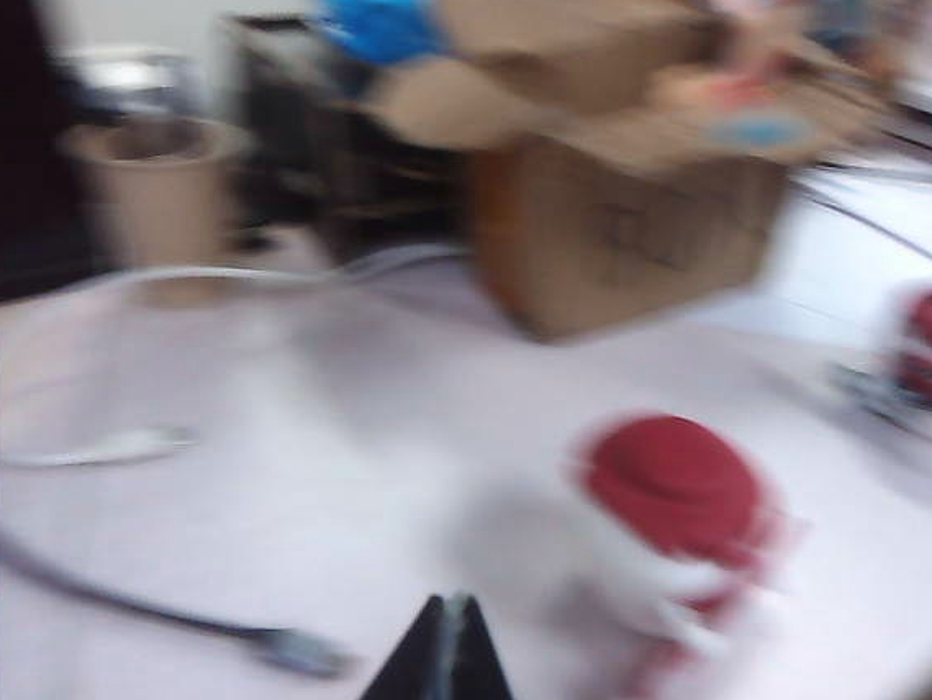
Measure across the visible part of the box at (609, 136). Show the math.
Actual span: about 25.0 cm
Edge pixels: (433, 0), (762, 255)
Span in the image = sqrt((762 - 433)^2 + (255 - 0)^2) = 416 px
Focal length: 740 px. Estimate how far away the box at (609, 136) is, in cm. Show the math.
Depth = focal length * actual span / span in the image = 740 * 25.0 / 416 = 44.5 cm
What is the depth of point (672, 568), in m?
0.228
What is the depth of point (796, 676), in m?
0.258
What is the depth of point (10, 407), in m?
0.353
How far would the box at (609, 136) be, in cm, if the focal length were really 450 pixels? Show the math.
Depth = focal length * actual span / span in the image = 450 * 25.0 / 416 = 27.0 cm
